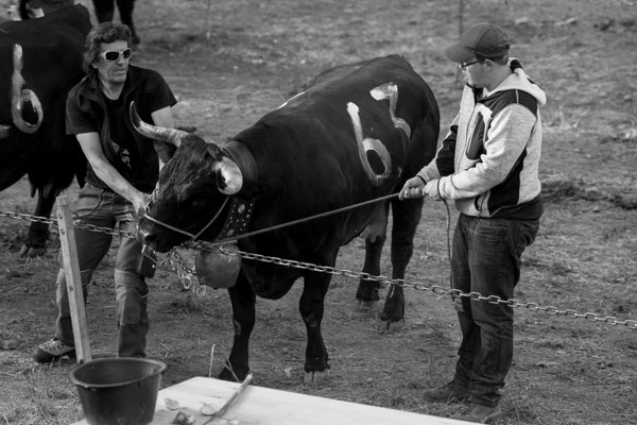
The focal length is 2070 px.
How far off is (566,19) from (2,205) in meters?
13.6

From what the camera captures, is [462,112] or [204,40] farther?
[204,40]

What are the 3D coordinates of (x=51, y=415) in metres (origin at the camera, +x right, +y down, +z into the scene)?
(-1.30, 0.99, 10.11)

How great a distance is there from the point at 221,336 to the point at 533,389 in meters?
2.34

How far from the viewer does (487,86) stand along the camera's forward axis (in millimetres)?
9773

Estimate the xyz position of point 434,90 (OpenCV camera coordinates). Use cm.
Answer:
(140, -146, 2492)

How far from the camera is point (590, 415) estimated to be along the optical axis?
10.7 metres

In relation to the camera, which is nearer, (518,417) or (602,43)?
(518,417)

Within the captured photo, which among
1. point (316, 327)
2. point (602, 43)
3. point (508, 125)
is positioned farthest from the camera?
point (602, 43)

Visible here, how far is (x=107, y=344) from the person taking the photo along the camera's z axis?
12.5 metres

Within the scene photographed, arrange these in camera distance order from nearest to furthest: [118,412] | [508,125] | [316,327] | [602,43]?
[118,412] → [508,125] → [316,327] → [602,43]

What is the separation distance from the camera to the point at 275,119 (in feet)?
37.6

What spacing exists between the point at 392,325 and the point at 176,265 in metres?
3.09

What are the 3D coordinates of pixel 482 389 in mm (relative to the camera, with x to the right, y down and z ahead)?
(810, 873, 10242)

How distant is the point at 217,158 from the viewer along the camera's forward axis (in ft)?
32.7

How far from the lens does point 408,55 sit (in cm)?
2802

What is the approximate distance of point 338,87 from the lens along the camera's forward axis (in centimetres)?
1282

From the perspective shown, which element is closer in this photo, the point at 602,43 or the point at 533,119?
the point at 533,119

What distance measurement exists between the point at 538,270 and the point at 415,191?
17.2ft

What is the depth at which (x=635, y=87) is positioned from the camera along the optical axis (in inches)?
947

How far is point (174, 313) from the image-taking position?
44.5 ft

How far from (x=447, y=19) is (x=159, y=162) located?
20277mm

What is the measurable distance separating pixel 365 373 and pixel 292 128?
5.02 ft
